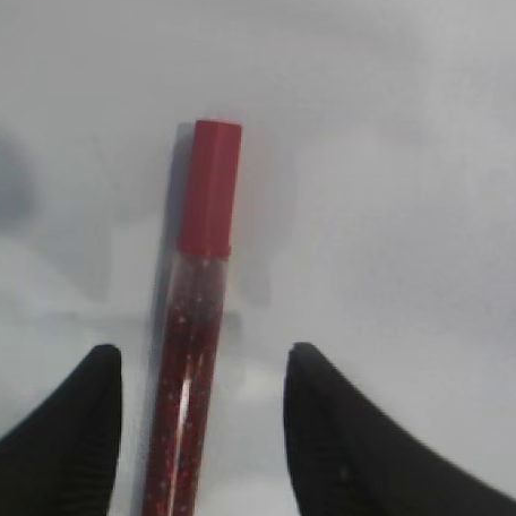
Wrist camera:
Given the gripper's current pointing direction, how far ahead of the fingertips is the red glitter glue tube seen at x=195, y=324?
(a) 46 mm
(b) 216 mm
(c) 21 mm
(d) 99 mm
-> (c) 21 mm
